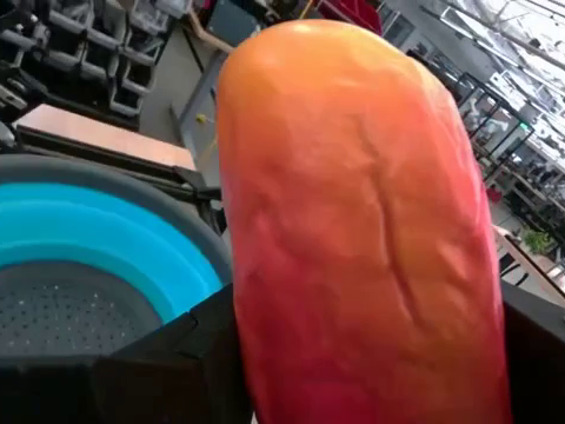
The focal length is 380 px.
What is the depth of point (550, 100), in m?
4.044
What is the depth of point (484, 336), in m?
0.064
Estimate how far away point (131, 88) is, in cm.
212.3
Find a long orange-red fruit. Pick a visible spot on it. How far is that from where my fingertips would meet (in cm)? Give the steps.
Where the fingertips would meet: pixel (361, 279), depth ≈ 10.9 cm
Long orange-red fruit: pixel (367, 287), depth ≈ 6.2 cm
Forward = object depth - fingertip depth = 6.2 - 10.9 = -4.7 cm
Right of the fingertips ≈ -0.3 cm
Down from the fingertips ≈ -0.7 cm
Distance = √(forward² + right² + down²) = √((-4.7)² + (-0.3)² + (-0.7)²) = 4.8 cm
